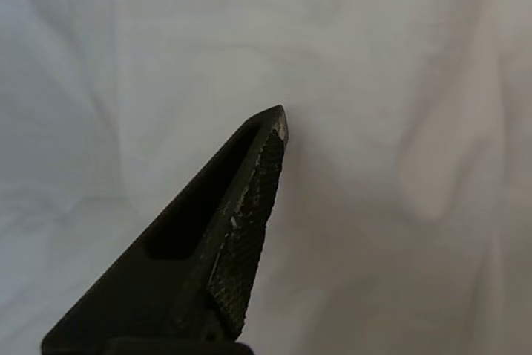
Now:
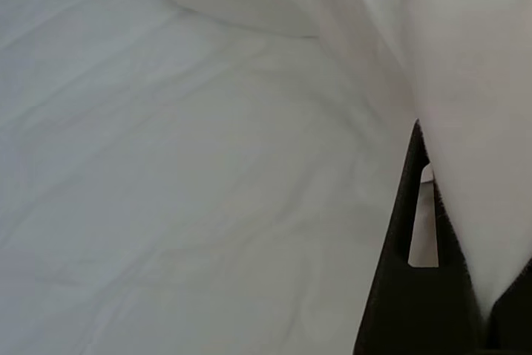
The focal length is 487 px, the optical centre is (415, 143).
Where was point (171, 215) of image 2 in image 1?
out of view
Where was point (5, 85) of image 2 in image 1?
out of view
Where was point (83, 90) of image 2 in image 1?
out of view
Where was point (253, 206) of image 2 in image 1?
out of view
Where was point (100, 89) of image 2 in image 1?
out of view
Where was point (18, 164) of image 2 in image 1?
out of view
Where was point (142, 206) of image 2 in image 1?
out of view
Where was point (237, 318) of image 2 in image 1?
out of view
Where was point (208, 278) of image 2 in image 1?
out of view
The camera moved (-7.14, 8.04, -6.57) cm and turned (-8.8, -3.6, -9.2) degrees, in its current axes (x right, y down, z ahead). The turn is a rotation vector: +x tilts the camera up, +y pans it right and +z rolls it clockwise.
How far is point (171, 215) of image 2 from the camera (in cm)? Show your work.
Same point in image 1: out of view, so can't triangulate
Estimated depth ≈ 32.1 cm
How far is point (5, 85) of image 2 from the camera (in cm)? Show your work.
Same point in image 1: out of view, so can't triangulate
Estimated depth ≈ 42.8 cm
